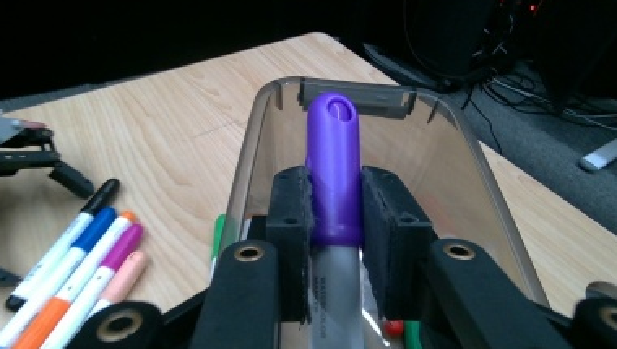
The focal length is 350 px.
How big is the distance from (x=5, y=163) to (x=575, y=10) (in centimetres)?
197.1

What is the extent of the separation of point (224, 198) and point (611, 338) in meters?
0.34

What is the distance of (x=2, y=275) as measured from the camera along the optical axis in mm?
264

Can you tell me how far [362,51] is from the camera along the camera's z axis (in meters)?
1.66

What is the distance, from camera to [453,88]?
66.41 inches

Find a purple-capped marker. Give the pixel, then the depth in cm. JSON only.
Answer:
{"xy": [333, 166], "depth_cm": 11.2}

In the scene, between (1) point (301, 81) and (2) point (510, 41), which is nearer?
(1) point (301, 81)

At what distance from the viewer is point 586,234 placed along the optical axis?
371 mm

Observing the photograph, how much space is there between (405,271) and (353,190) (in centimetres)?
3.7

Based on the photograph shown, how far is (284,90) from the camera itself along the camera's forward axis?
0.29 meters

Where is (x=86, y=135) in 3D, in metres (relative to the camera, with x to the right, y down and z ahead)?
(-0.258, -0.045, 0.405)

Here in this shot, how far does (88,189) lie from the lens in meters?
0.33

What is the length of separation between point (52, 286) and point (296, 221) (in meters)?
0.29

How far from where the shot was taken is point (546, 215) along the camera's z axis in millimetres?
384

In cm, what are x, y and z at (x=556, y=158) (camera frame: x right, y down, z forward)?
(100.2, -6.6, 142.8)

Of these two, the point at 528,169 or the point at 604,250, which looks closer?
the point at 604,250

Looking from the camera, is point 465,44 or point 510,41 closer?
point 465,44

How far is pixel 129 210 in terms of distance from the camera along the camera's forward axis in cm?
34.1
